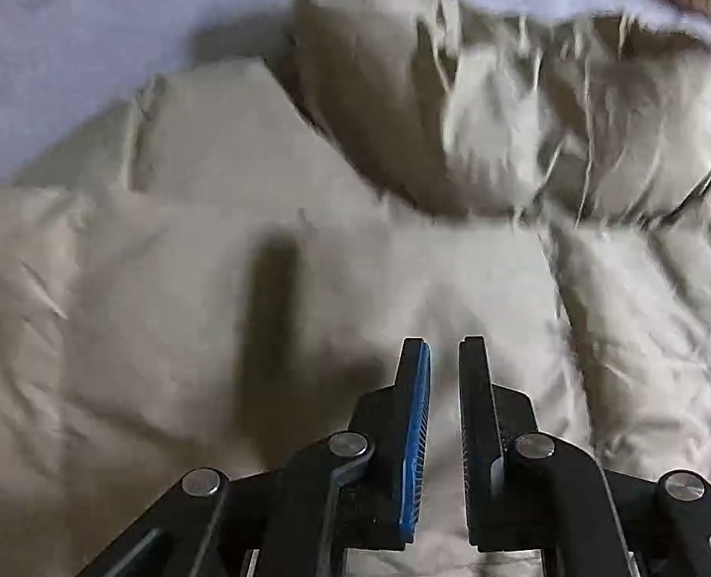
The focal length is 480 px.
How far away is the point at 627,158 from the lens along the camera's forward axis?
7.34 inches

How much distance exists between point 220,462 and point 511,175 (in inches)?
5.89

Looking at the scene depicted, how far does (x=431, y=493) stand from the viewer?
140mm

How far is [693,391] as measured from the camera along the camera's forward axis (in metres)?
0.152

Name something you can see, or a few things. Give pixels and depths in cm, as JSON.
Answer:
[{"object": "lavender blanket", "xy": [80, 9], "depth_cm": 22.2}]

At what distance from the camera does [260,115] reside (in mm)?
173

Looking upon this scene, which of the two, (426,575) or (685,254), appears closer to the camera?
(426,575)

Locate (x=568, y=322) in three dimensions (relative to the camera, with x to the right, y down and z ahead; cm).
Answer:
(7.6, 1.4, 16.0)

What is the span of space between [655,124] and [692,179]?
1.57 inches

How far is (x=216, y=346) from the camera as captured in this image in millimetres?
143

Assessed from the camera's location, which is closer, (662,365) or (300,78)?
(662,365)

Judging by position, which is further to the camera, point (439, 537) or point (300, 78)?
point (300, 78)

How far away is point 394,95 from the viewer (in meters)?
0.168

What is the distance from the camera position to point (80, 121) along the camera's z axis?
0.656ft

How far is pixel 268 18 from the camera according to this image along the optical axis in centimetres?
24.1

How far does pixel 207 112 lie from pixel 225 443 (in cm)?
11.8

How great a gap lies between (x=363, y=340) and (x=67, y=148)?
0.459 ft

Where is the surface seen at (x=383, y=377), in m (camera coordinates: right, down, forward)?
(0.008, 0.027, 0.144)
